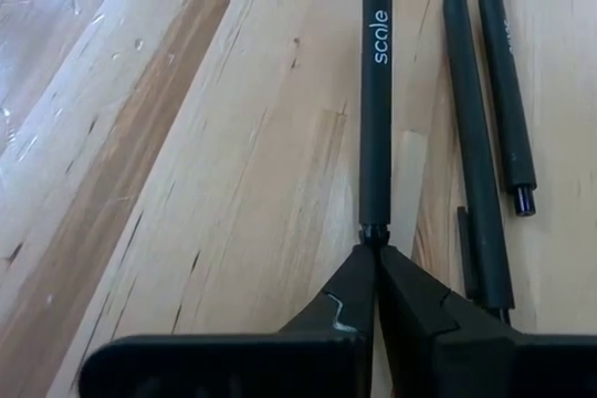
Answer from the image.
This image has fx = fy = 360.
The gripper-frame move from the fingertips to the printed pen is 0.2 cm to the left, 4.0 cm up and 2.0 cm forward.
